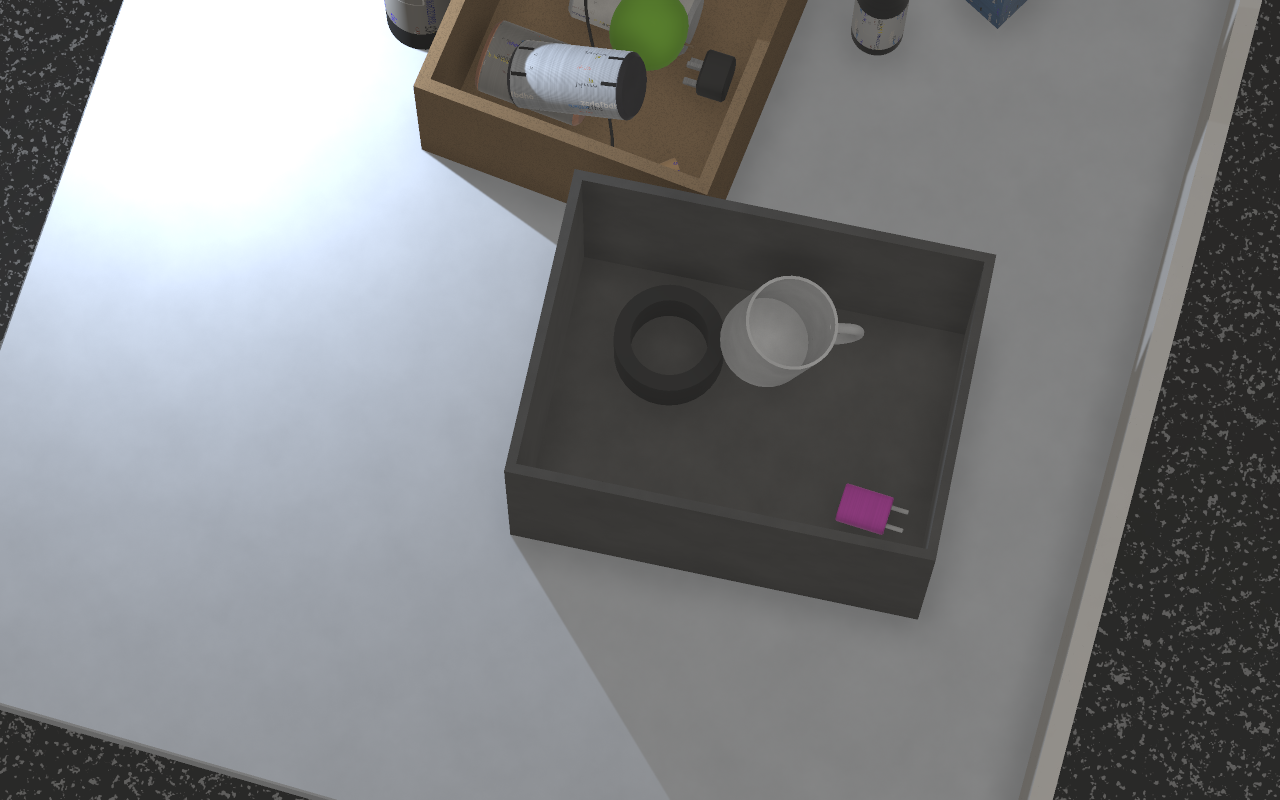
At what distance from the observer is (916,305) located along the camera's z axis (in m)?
3.800

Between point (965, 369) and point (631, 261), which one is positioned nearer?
point (965, 369)

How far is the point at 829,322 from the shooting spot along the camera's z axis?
12.248 feet

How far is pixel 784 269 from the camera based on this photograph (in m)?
3.782

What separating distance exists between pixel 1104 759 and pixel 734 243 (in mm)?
1153

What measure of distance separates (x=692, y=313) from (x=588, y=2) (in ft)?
1.091

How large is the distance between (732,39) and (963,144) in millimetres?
254

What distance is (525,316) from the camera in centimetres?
385.8

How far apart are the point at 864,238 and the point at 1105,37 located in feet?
1.465

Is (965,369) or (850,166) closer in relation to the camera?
(965,369)

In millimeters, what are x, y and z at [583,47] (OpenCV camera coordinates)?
(-54, -339, 3787)

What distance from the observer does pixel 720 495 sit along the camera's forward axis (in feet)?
12.473

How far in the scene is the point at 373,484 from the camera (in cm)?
380.6

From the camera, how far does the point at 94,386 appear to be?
3.834m

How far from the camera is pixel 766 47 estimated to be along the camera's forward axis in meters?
3.760

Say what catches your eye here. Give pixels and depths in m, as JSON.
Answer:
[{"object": "charger", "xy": [712, 75], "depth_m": 3.888}]

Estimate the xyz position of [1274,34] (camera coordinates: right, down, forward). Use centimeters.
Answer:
(79.1, -45.6, 490.5)
